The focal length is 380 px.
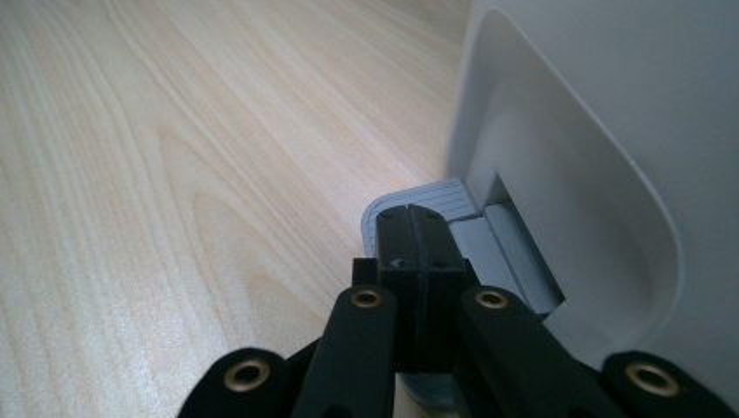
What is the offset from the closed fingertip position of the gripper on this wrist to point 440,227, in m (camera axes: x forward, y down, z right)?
(-0.027, -0.002, 0.007)

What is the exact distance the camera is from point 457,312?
66mm

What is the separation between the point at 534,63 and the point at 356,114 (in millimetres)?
110

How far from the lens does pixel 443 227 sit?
0.281 ft

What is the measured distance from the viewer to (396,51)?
0.683 feet

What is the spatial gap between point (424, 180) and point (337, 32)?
120 mm

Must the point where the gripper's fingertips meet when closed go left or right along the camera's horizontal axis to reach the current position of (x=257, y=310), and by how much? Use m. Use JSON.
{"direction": "left", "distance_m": 0.043}

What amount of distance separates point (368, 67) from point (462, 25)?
3.00 inches

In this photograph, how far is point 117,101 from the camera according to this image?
0.172 metres

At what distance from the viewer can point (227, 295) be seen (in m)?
0.118

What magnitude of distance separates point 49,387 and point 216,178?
3.13 inches

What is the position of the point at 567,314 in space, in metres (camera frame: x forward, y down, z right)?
(0.070, 0.020, 0.037)

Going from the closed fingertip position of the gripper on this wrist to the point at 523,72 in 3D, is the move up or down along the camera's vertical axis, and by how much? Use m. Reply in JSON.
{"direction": "up", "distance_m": 0.034}

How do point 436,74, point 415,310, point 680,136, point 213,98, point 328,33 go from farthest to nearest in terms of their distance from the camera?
point 328,33
point 436,74
point 213,98
point 415,310
point 680,136

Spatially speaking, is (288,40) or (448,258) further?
(288,40)

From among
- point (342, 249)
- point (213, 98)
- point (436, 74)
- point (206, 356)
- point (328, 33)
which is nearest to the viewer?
point (206, 356)

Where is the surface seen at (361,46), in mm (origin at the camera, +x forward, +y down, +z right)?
(210, -90, -4)

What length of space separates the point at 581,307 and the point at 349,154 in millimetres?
108

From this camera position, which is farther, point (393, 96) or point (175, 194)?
point (393, 96)

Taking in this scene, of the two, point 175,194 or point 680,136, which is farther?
point 175,194

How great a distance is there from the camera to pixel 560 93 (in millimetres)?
66

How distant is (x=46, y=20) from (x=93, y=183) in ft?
0.474

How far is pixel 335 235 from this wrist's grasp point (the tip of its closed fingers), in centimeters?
2.9

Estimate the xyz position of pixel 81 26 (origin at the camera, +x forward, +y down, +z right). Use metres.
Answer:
(0.211, -0.102, -0.161)

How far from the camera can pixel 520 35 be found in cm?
7.4

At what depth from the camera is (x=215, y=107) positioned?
0.172 m

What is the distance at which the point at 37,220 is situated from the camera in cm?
13.1
